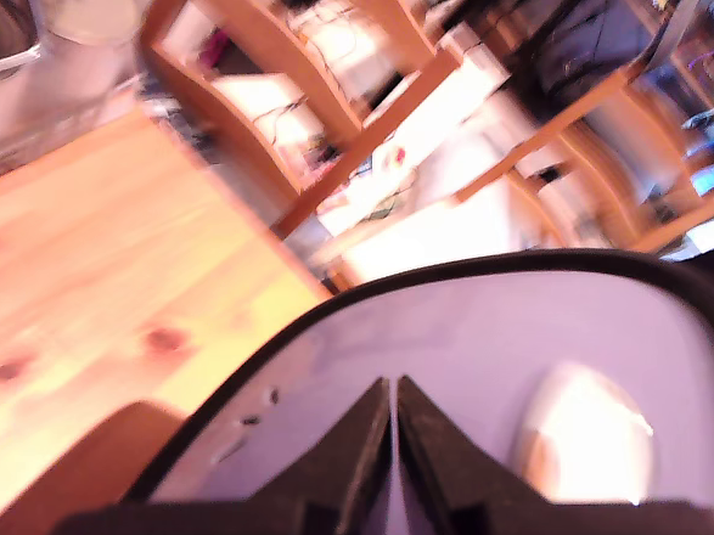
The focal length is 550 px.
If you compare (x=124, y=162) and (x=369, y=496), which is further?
(x=124, y=162)

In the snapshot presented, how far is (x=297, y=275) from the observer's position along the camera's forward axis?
1.782ft

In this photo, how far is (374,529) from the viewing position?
9.9cm

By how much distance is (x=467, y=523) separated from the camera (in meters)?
0.06

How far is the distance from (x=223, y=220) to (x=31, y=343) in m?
0.20

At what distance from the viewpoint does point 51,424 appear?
0.37 m

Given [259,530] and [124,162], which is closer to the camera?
[259,530]

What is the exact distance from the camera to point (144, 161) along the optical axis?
500 millimetres

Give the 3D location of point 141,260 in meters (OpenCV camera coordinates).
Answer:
(-0.175, -0.005, 0.455)

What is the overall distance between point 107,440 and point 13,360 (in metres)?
0.08

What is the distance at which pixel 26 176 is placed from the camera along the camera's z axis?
431 mm

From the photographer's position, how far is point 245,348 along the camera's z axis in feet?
1.55

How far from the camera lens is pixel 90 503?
0.36 meters

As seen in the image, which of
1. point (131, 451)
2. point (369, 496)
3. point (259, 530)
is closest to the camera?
point (259, 530)

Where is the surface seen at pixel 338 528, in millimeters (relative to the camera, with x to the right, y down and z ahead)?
(-2, 34, 73)

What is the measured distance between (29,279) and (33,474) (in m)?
0.14

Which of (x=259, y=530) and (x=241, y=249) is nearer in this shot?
(x=259, y=530)

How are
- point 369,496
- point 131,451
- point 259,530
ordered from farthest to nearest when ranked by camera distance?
1. point 131,451
2. point 369,496
3. point 259,530

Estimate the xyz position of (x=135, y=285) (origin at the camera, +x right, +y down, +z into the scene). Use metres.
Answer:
(-0.175, 0.014, 0.442)

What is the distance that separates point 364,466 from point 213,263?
0.42m

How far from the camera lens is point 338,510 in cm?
7.5

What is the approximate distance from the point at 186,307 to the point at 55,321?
0.10 m

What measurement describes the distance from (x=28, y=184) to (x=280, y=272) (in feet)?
0.71
